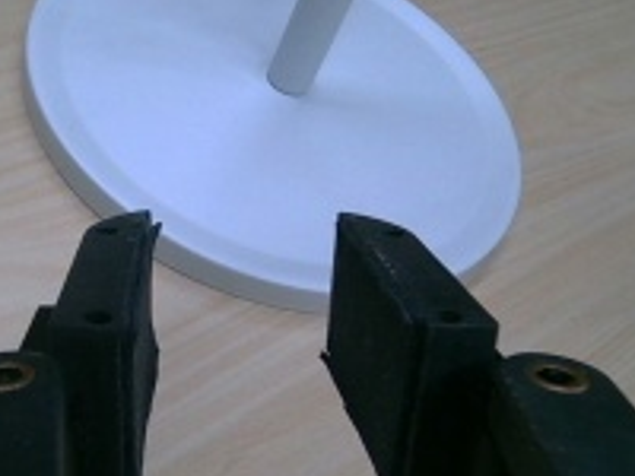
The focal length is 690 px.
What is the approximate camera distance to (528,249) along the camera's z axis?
0.30 meters

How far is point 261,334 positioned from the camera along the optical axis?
0.728 ft

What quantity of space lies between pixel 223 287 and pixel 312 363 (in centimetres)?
3.8

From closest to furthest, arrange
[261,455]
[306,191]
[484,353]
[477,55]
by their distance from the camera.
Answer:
[484,353]
[261,455]
[306,191]
[477,55]

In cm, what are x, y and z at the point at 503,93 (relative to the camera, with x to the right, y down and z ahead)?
(8.9, -7.1, 36.4)

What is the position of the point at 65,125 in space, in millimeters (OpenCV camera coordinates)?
(-87, -39, 228)

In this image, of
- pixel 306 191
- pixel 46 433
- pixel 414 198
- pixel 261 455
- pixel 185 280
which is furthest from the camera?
pixel 414 198

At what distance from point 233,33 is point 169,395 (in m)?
0.17

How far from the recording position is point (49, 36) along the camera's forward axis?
251 millimetres

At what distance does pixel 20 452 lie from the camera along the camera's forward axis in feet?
0.19

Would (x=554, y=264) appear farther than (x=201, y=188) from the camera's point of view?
Yes

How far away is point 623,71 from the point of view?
1.397ft

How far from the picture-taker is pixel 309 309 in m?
0.23

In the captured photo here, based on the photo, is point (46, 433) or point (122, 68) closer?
point (46, 433)

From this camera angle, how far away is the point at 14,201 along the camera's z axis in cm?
21.5

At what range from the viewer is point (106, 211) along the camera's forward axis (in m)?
0.22

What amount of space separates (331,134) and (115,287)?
0.665 feet

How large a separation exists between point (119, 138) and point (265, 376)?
97mm

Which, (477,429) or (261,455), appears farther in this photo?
(261,455)

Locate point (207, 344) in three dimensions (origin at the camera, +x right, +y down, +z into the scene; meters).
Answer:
(-0.034, 0.033, 0.212)

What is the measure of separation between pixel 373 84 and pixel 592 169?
0.387ft

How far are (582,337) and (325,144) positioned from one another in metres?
0.12

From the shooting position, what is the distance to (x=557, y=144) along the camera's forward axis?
0.35m
